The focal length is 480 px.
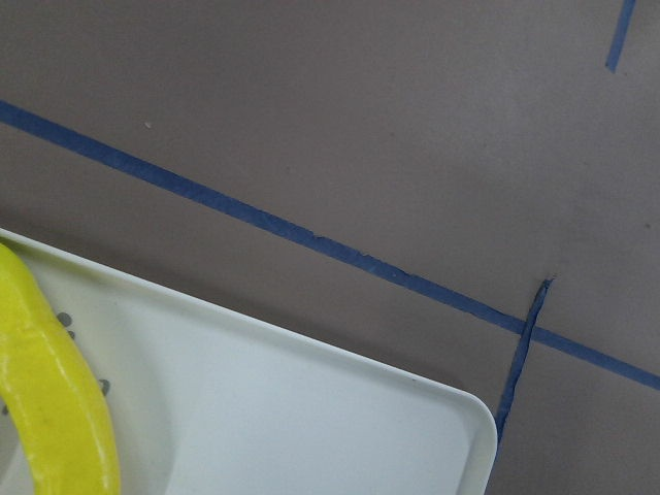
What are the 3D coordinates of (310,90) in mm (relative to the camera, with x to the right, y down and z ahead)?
(-12, -95, 284)

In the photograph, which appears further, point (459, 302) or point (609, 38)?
point (609, 38)

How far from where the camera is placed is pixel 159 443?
25.2 centimetres

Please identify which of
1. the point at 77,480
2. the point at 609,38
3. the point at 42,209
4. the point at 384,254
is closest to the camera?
the point at 77,480

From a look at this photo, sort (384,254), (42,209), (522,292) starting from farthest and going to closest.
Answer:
(522,292) → (384,254) → (42,209)

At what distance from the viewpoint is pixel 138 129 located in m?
0.254

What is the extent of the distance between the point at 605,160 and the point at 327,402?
10.55 inches

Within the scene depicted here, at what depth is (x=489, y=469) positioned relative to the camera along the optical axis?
306 millimetres

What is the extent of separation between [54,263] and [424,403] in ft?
0.736

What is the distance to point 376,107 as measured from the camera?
297mm

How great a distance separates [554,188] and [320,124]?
17.5 cm

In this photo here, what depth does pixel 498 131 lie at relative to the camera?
0.325 metres

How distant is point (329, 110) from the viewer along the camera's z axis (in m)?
0.288

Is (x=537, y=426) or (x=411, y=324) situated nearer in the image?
(x=411, y=324)

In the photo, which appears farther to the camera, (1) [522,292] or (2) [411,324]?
(1) [522,292]

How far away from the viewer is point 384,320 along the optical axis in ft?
0.972

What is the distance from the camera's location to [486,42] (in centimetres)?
32.3

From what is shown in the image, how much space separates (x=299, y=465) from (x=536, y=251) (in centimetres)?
21.1

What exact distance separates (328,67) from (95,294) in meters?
0.183

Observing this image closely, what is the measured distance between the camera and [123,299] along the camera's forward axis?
24.8 centimetres

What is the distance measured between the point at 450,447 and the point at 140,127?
0.265 metres

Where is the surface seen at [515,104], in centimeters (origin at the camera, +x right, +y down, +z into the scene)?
(12.7, -10.0, 33.0)

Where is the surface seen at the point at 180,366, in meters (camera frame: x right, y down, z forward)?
(-0.080, 0.062, 0.256)
